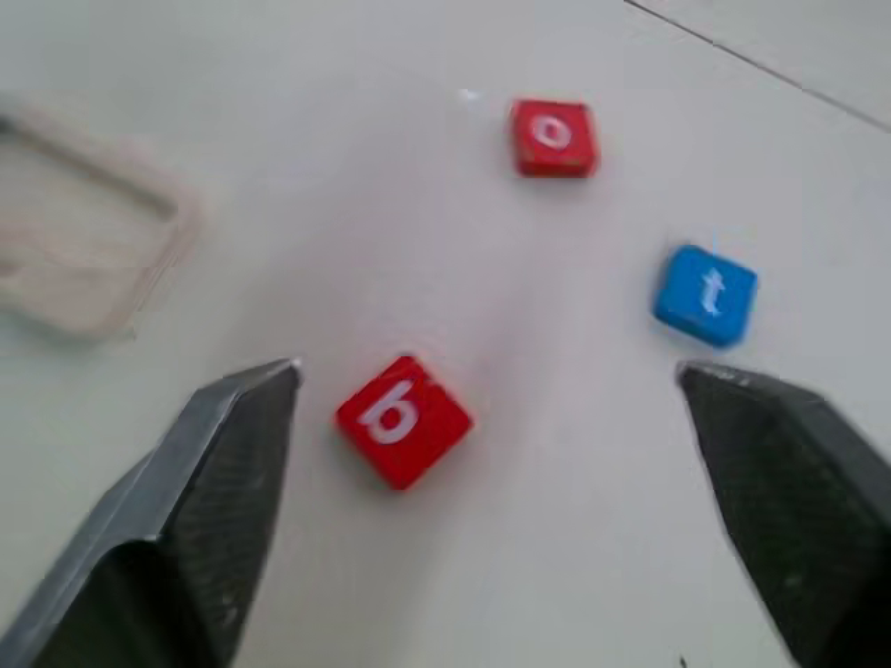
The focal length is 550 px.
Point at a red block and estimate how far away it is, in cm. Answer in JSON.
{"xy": [404, 420], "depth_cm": 16.6}
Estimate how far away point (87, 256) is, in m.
0.177
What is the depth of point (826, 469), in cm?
6.4
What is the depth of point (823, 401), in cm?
7.4
